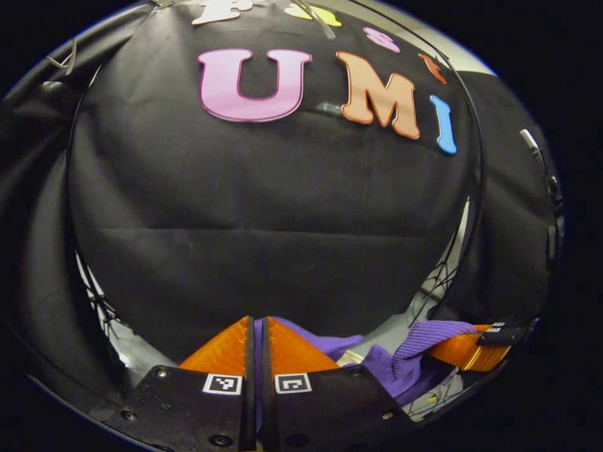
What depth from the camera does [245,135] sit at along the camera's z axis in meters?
0.40

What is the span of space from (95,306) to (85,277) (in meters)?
0.12

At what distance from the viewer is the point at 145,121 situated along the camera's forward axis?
29.7cm

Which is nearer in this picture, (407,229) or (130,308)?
(130,308)

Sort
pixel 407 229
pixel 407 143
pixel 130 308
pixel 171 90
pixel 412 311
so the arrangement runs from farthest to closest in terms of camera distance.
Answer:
pixel 412 311, pixel 407 229, pixel 407 143, pixel 130 308, pixel 171 90

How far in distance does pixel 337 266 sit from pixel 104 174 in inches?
25.74

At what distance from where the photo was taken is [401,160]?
53.9cm

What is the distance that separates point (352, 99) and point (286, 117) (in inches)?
7.56

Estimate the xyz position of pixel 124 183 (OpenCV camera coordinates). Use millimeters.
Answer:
(-374, -111, 311)

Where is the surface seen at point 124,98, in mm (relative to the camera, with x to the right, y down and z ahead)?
(-384, -357, 247)

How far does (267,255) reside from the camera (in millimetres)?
492

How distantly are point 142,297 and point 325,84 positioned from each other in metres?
0.79

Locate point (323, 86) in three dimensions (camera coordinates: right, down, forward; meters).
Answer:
(0.080, -0.394, 0.405)

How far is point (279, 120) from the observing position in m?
0.41

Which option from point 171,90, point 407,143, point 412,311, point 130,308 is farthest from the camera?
point 412,311

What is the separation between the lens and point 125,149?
0.29m

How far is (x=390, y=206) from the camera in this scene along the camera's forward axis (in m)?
0.57

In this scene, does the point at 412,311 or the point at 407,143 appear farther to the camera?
the point at 412,311

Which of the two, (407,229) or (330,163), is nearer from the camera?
(330,163)

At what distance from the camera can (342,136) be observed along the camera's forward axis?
464mm

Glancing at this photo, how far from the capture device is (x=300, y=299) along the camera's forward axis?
561 millimetres

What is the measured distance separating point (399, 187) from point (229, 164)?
1.564 ft

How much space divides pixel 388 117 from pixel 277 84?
0.32 metres
